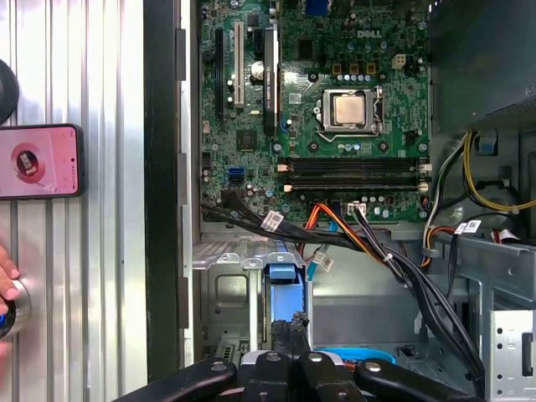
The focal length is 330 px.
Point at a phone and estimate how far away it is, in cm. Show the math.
Pixel: (41, 162)
Edge pixels: (39, 127), (40, 196)
Apparent size = √((40 - 39)² + (196 - 127)²) = 69 px
Real size ≈ 7.5 cm
Distance from the camera = focal length × real size / apparent size = 330 × 7.5 / 69 = 35.9 cm
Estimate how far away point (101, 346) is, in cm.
37.1
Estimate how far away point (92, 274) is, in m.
0.369
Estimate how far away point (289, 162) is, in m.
0.338
